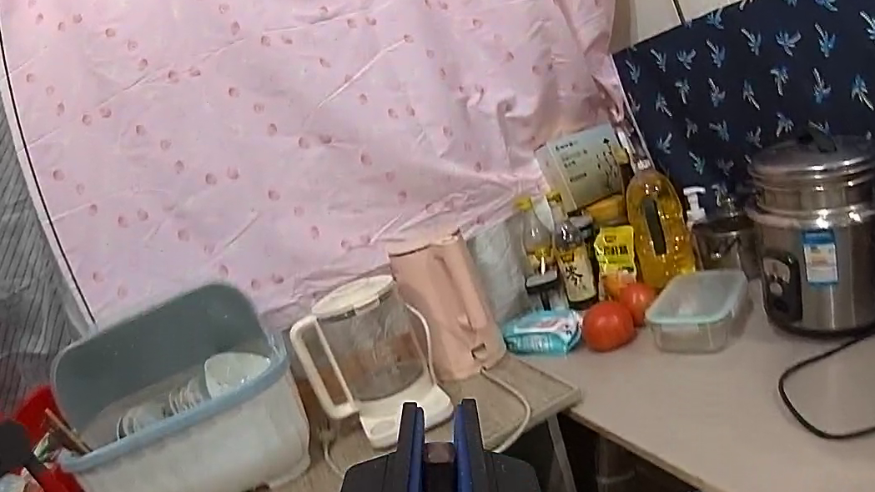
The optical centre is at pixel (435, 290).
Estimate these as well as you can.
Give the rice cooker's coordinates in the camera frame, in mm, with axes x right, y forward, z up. 502, 539, 111
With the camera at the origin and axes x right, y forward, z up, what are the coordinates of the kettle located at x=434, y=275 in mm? -11, 838, 28
